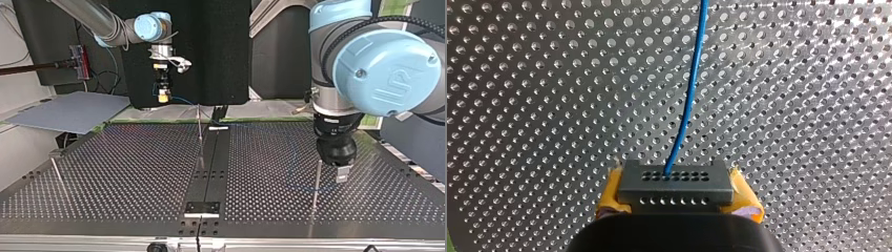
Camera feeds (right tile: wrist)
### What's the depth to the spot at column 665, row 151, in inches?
That's 15.8 inches.

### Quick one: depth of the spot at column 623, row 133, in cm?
The spot at column 623, row 133 sits about 38.7 centimetres away.

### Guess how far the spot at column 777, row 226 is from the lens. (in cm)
It's 46.3 centimetres away.

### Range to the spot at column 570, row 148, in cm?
It's 39.5 centimetres away.

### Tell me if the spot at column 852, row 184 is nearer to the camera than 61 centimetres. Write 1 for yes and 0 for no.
1

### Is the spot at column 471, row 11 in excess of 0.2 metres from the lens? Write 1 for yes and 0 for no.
1

